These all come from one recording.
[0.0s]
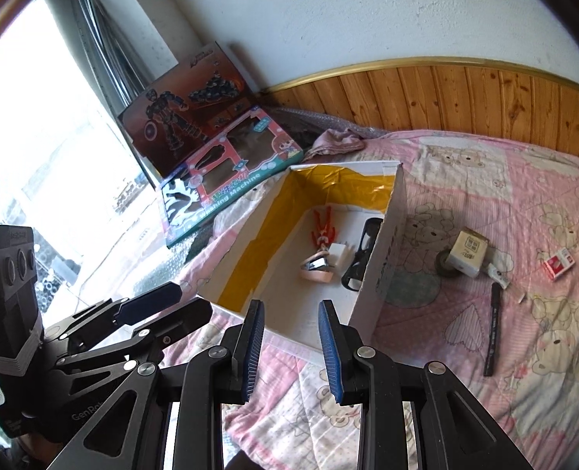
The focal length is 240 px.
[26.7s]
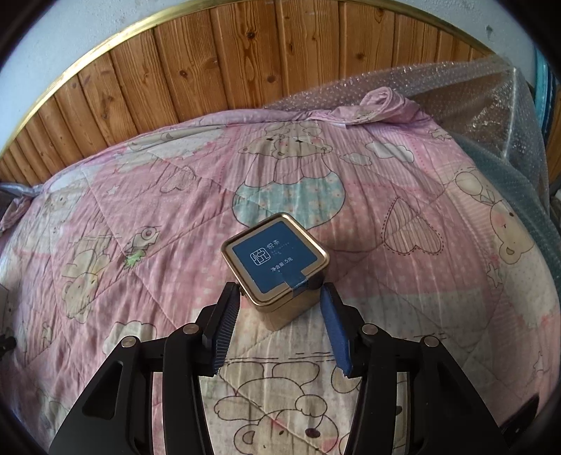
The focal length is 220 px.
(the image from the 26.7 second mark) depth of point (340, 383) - 4 inches
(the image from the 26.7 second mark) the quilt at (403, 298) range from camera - 5 inches
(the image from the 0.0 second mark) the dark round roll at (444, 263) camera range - 12 inches
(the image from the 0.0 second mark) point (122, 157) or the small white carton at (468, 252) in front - the small white carton at (468, 252)
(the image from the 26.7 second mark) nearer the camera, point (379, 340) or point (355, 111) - point (379, 340)
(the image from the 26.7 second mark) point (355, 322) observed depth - 3 inches
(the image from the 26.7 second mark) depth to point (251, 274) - 4 inches
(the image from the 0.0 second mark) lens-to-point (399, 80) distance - 19 inches
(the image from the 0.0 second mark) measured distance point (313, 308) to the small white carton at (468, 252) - 10 inches
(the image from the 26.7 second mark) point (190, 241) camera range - 7 inches
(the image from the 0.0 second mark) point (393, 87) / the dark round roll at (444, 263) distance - 19 inches
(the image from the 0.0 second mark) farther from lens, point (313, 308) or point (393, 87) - point (393, 87)
